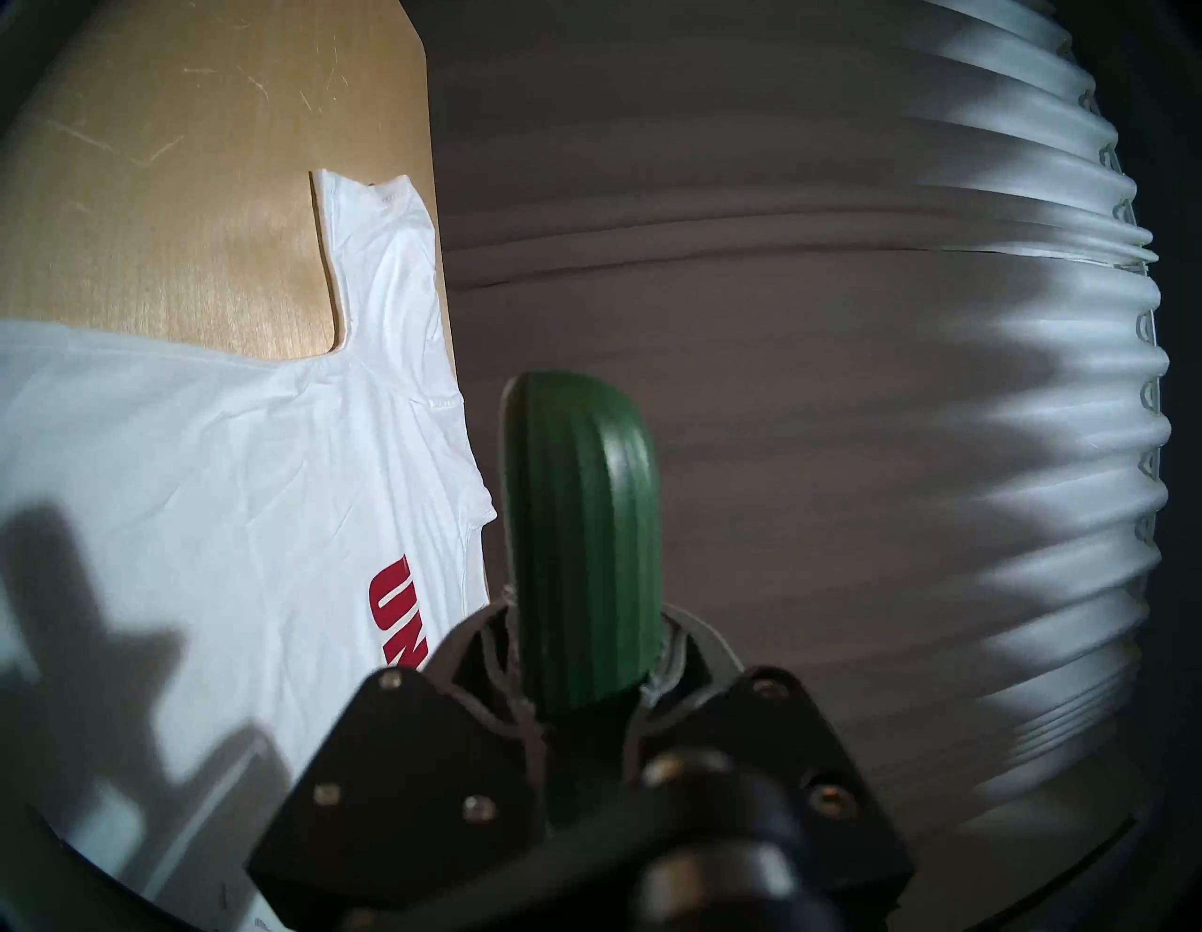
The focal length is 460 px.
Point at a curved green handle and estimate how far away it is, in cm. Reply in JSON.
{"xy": [578, 461], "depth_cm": 7.7}
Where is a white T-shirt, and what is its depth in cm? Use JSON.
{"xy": [235, 535], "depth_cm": 16.8}
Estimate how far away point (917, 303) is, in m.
1.02
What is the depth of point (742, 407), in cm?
105.7
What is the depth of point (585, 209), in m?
0.98
